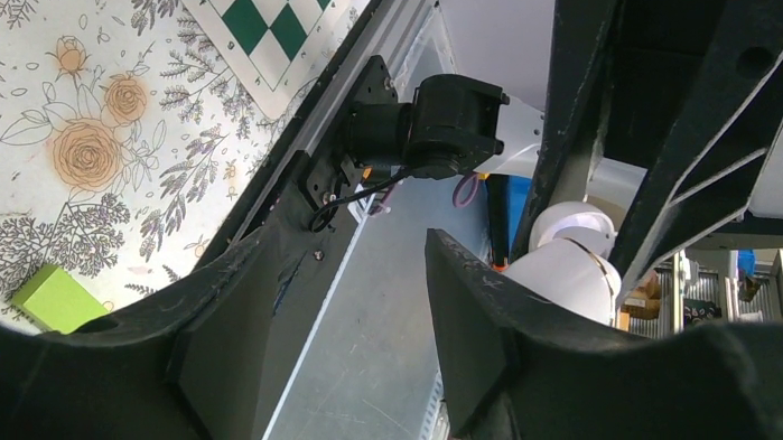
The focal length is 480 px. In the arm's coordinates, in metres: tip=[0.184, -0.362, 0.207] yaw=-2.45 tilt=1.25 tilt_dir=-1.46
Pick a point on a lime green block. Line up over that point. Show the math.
Lime green block: pixel (53, 297)
Where the gripper would land: (33, 218)
Error right in the picture ≈ 0.005 m
Error up in the picture ≈ -0.039 m
Picture right, in the arm's axes = (cos(yaw), sin(yaw)) = (cos(-2.45), sin(-2.45)) = (-0.770, -0.638)
Picture up, in the arm's axes = (-sin(yaw), cos(yaw)) = (0.638, -0.770)
Move = error right × picture right + error up × picture up = 0.005 × (-0.770, -0.638) + (-0.039) × (0.638, -0.770) = (-0.029, 0.027) m
New position = tip + move = (0.184, -0.362) + (-0.029, 0.027) = (0.155, -0.335) m
Distance to move = √((-0.029)² + 0.027²) = 0.040 m
Lined up already (within 0.02 m)? 0.040 ≥ 0.02, so no
